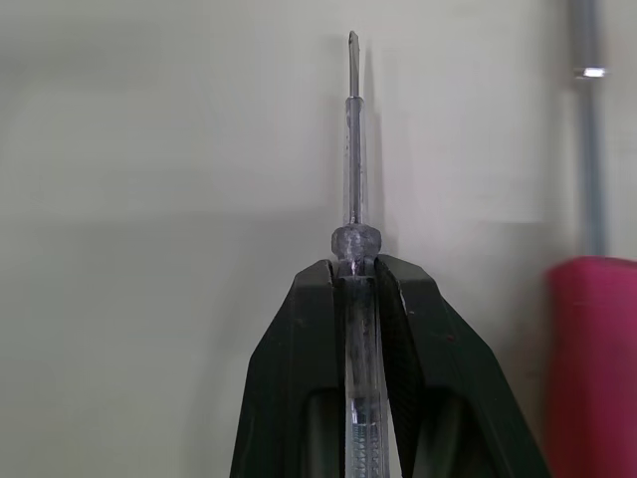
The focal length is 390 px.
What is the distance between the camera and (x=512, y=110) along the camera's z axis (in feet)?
0.370

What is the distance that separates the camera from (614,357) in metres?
0.086

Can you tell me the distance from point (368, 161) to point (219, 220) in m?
0.045

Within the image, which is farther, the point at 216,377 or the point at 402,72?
the point at 402,72

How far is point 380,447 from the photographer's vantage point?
89 millimetres

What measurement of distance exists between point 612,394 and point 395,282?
0.179ft

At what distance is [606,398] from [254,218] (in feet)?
0.304

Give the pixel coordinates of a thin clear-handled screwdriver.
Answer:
(352, 149)

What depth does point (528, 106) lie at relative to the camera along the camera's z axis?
0.113 metres

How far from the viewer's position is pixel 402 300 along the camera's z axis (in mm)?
74

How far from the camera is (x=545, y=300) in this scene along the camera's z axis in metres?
0.099

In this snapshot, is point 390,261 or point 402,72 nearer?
point 390,261

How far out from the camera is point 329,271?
0.303 ft

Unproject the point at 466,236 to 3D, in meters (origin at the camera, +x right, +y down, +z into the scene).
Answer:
(0.039, -0.001, 0.104)

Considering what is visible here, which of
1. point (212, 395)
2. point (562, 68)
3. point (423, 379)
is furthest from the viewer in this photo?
point (562, 68)

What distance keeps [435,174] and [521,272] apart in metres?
0.034

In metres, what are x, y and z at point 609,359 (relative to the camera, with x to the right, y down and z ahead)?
(0.065, 0.027, 0.087)

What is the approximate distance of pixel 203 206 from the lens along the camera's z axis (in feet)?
0.355

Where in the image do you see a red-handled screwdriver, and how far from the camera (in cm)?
[591,349], 8.9 cm
